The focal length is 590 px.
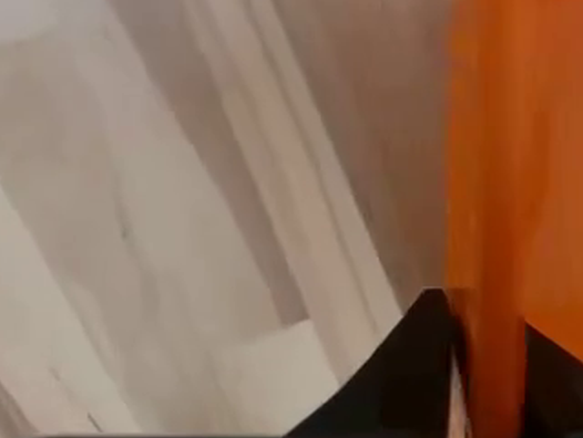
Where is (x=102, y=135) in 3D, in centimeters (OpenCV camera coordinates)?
(-7.4, -3.3, 25.5)

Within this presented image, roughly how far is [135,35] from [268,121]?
0.060 metres

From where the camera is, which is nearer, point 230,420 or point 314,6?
point 314,6

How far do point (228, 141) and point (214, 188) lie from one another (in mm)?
22

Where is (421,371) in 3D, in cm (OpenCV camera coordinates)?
(1.6, 1.8, 7.0)

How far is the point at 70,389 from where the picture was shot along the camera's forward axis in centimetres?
28.9

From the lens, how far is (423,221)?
0.274 metres

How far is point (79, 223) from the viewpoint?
0.872ft

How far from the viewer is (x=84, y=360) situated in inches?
11.21

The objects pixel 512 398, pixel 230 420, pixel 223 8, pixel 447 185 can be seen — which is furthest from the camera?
pixel 230 420

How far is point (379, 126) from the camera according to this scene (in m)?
0.260

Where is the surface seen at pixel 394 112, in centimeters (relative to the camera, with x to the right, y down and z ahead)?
(4.6, -4.7, 25.8)

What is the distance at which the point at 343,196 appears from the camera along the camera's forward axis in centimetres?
26.8

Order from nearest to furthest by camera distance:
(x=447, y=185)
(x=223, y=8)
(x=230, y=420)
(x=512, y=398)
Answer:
(x=512, y=398) < (x=223, y=8) < (x=447, y=185) < (x=230, y=420)

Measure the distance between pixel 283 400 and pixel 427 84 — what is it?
0.166 meters

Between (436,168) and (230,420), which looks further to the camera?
(230,420)

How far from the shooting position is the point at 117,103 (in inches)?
9.91

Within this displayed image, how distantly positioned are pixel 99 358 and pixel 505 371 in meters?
0.244

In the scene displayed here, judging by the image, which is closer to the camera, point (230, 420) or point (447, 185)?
point (447, 185)

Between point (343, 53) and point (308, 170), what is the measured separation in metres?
0.052

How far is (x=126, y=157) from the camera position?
0.258 metres

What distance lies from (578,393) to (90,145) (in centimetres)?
22.9

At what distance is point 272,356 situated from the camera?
0.951 ft
